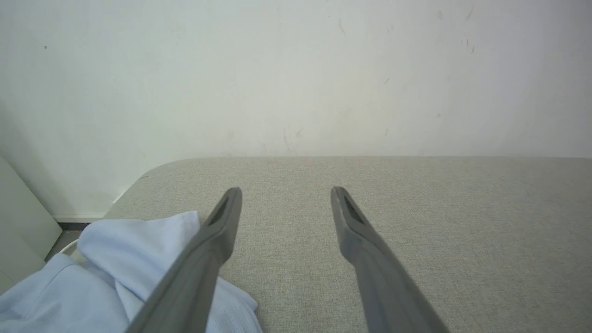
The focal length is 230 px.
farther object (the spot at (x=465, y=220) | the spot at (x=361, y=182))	the spot at (x=361, y=182)
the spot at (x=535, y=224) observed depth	0.28 meters
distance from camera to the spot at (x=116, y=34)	0.46 meters
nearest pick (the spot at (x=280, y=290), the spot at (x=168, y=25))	the spot at (x=280, y=290)
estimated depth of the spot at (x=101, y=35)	0.46 meters
